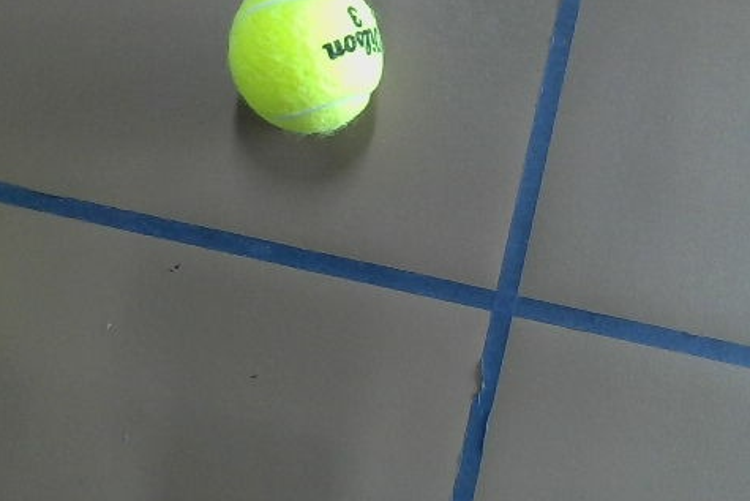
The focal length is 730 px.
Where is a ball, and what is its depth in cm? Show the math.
Pixel: (305, 59)
Edge pixels: (236, 17), (376, 87)
Size in pixels = √((376 - 236)² + (87 - 17)²) = 157 px
Physical size ≈ 6.5 cm
Distance from the camera = focal length × physical size / size in pixels = 730 × 6.5 / 157 = 30.2 cm
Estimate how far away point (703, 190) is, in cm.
35.4
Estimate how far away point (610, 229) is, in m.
0.354
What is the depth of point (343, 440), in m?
0.349
